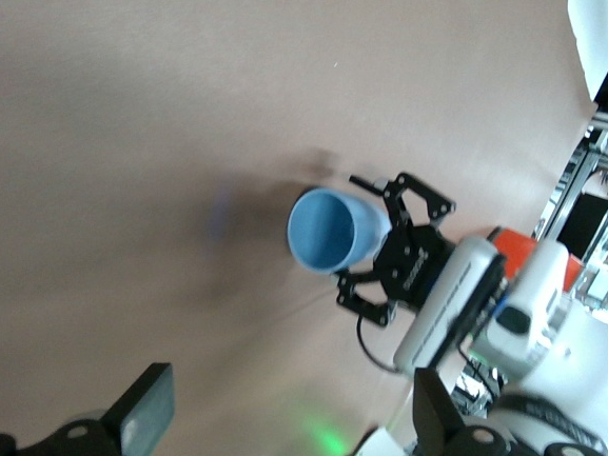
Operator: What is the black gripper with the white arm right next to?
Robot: A light blue cup
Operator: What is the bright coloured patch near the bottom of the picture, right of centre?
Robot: It is a glow of green light on the surface.
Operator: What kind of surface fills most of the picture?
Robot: A smooth, plain beige surface
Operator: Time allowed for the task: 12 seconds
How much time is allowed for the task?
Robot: The task is allowed 12 seconds.
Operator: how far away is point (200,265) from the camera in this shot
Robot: Around 35.5 centimetres
